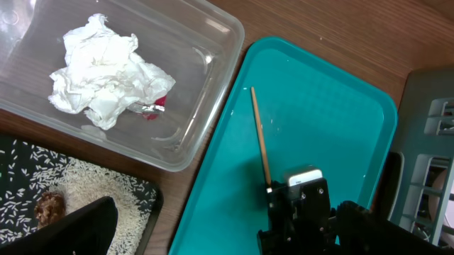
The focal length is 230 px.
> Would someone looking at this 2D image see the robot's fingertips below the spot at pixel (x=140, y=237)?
no
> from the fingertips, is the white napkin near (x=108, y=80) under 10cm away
no
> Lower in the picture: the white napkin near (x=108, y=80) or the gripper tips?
the gripper tips
